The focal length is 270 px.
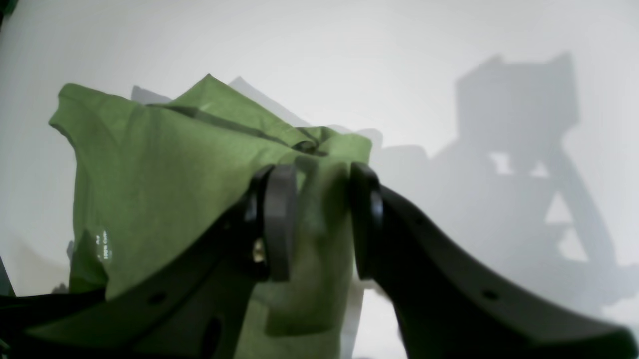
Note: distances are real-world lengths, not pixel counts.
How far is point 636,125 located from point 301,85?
13.9 cm

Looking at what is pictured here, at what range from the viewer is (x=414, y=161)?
0.409 ft

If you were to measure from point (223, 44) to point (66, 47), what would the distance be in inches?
9.95

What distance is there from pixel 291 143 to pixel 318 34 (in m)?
0.063

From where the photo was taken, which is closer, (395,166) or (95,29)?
(395,166)

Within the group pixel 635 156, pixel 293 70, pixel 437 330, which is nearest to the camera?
pixel 437 330

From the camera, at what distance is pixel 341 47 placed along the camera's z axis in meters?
0.144

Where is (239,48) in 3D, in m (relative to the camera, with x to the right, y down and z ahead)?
(-0.053, -0.086, 0.178)

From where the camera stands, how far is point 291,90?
158mm

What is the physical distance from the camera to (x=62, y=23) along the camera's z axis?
0.310 meters

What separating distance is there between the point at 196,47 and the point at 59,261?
0.276 meters

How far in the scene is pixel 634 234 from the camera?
9.0cm

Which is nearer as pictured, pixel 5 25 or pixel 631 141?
pixel 631 141

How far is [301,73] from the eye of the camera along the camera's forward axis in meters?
0.155

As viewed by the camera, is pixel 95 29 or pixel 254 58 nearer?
pixel 254 58

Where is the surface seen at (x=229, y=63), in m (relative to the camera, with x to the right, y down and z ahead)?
(-0.061, -0.078, 0.182)

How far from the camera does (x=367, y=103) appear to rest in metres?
0.136

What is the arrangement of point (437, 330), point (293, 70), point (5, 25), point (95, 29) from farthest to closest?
point (5, 25) → point (95, 29) → point (293, 70) → point (437, 330)

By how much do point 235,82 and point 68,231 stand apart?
10.15 inches

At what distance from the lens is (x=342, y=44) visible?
144 millimetres

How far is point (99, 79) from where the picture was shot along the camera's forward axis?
26.2 cm

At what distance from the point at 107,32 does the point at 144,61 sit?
78 mm

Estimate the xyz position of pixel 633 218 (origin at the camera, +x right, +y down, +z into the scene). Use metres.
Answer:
(0.106, 0.013, 0.091)
